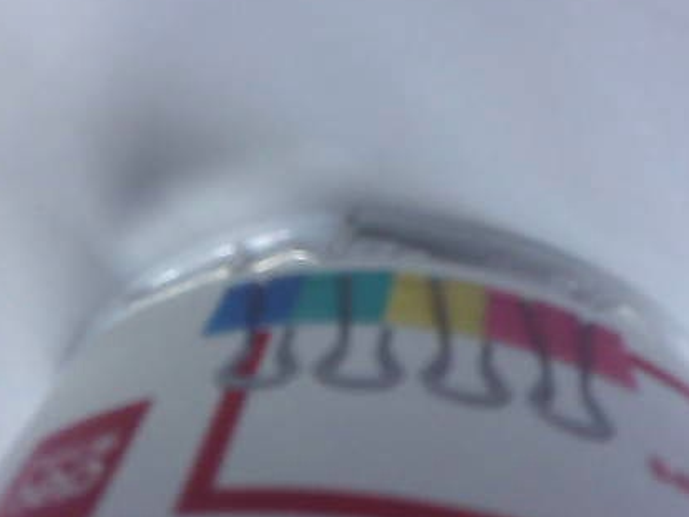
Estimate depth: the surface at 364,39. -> From the lens, the surface at 364,39 is about 2.8 inches away.
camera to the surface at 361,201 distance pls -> From where the picture was taken, the surface at 361,201 is about 3.2 inches away.
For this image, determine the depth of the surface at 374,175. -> The surface at 374,175 lies at roughly 3.1 inches from the camera.
